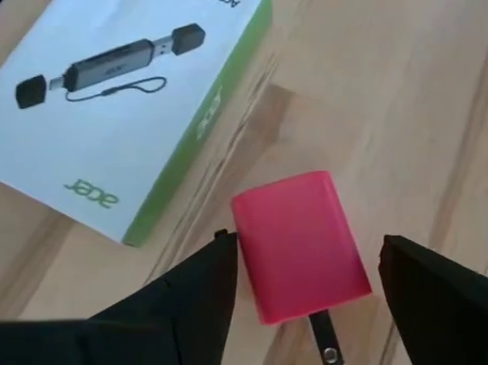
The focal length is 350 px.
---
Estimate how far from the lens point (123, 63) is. About 139 mm
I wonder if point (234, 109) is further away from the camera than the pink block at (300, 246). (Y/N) Y
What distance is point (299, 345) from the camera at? About 114 mm
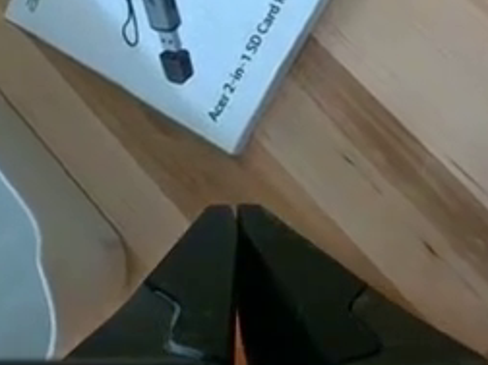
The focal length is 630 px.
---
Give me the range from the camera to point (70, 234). About 230 mm
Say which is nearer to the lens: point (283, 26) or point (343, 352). Point (343, 352)
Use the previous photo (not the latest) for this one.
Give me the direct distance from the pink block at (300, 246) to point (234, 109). About 69 mm
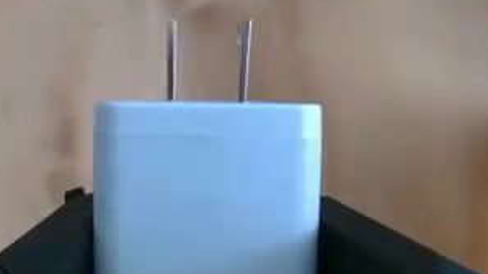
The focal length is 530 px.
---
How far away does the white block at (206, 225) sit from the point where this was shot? About 84 mm
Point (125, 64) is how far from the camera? About 203 mm
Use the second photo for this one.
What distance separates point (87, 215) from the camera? About 258 mm
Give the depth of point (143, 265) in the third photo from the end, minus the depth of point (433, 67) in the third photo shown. -85 mm
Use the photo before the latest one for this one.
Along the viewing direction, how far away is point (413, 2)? About 240 mm
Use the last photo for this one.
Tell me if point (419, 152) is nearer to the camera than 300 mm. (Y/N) Y
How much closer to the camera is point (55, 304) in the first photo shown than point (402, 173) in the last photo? 74 mm
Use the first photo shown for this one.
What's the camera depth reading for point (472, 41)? About 137 mm
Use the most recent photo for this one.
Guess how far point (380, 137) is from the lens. About 207 mm
